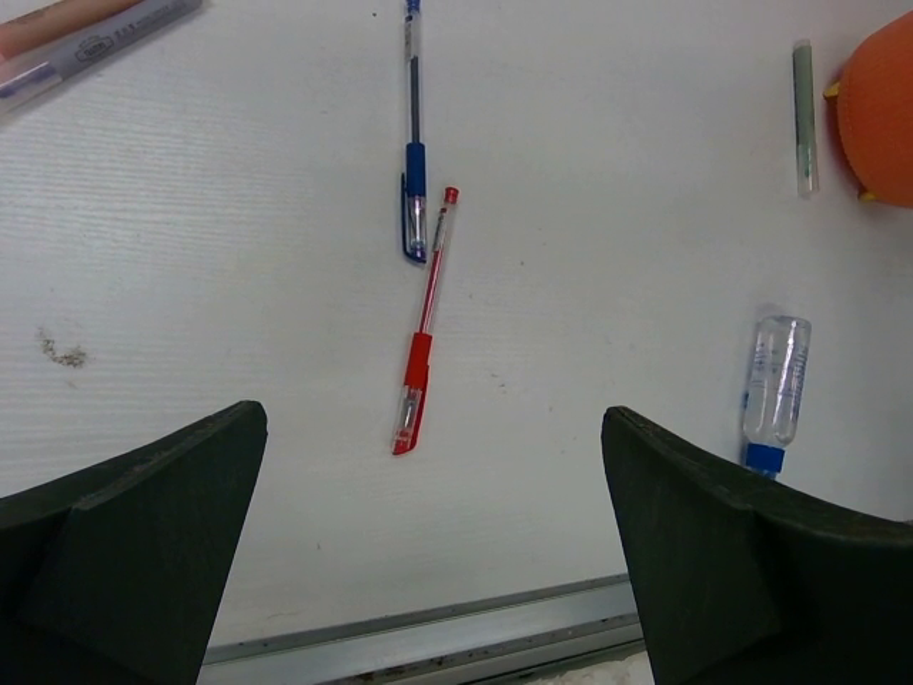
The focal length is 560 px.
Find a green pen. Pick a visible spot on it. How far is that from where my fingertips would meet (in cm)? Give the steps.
Where the fingertips would meet: at (430, 414), depth ≈ 14.9 cm
Green pen: at (803, 84), depth ≈ 42.2 cm
Ahead = object depth - fingertip depth = 42.2 - 14.9 = 27.3 cm
Right of the fingertips ≈ 27.6 cm
Down from the fingertips ≈ -22.1 cm
Distance = sqrt(ahead^2 + right^2 + down^2) = sqrt(27.3^2 + 27.6^2 + (-22.1)^2) = 44.7 cm
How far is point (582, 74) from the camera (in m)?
0.35
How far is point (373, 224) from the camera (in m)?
0.30
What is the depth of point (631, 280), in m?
0.36
